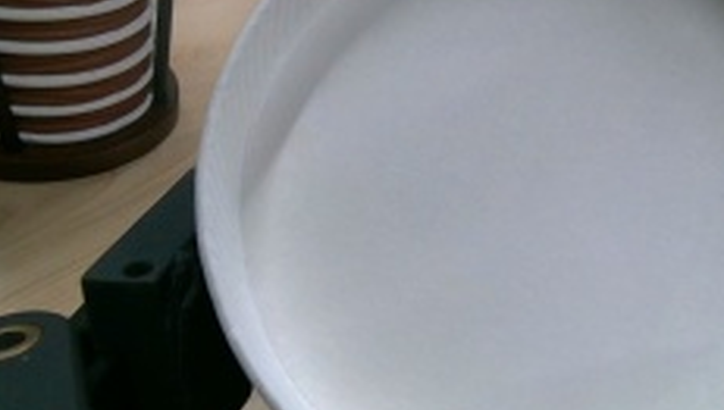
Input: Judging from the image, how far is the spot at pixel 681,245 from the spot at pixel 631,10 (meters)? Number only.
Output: 0.028
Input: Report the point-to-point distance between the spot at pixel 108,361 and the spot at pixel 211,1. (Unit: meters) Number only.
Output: 0.389
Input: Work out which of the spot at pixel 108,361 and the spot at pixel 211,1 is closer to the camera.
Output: spot at pixel 108,361
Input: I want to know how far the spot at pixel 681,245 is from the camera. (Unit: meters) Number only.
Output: 0.072
